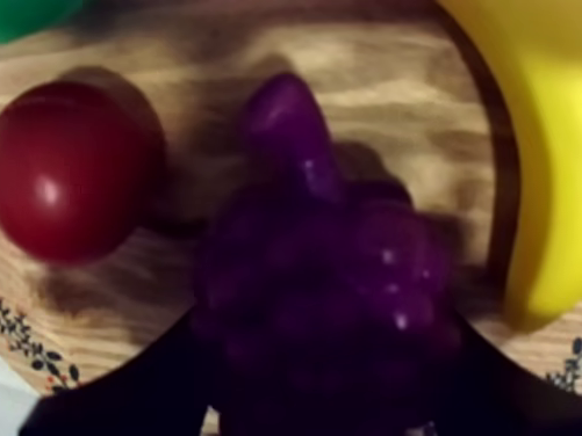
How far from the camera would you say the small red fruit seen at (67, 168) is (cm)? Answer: about 9.0 centimeters
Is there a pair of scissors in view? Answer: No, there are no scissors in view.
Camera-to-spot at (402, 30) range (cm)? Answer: about 11.1 centimeters
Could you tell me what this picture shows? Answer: It is a close-up of shiny toy-like fruit, including a purple bunch of grapes, a round red one and a yellow banana, on a wood-grain surface with small floral decorations, with dark gripper fingers at the bottom.
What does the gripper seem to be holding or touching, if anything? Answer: The dark gripper fingers appear to be closed around the purple bunch of grapes.
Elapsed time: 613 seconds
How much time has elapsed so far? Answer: 613 seconds have elapsed.
